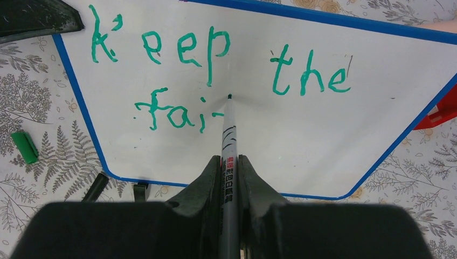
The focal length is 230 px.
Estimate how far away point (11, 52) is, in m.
0.298
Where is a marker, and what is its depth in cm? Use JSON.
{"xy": [229, 234], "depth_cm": 9.4}
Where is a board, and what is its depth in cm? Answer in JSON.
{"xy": [333, 78], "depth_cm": 18.1}
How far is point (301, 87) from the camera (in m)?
0.187
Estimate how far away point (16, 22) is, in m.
0.141
